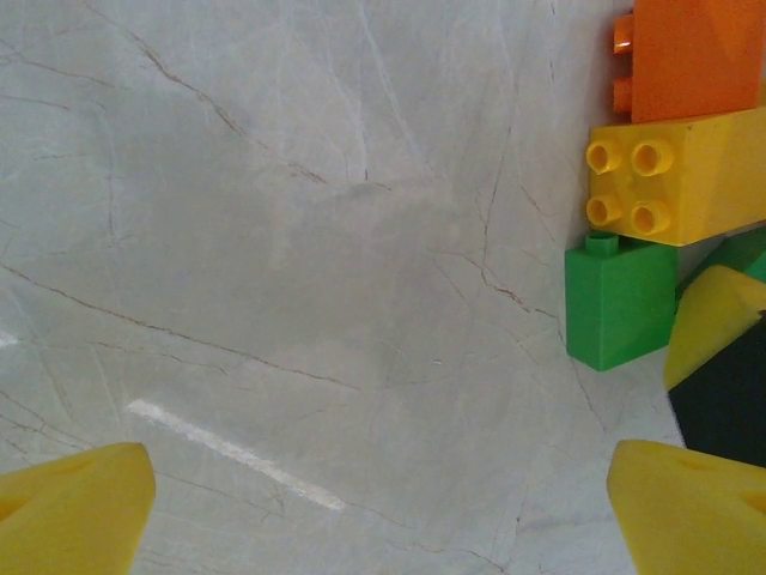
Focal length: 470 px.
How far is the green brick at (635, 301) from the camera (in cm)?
15.2
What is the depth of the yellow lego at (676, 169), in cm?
12.3
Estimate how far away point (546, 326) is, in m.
0.156
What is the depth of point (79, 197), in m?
0.098
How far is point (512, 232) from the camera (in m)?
0.141
